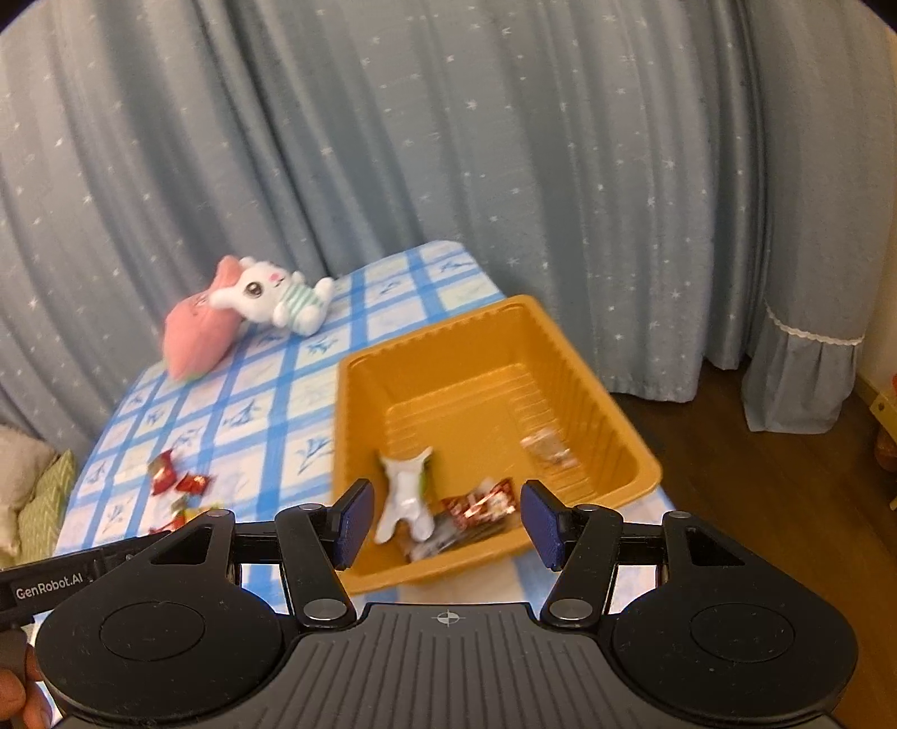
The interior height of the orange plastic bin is 0.07 m.
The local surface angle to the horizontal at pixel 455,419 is 1°.
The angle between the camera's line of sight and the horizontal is 35°.
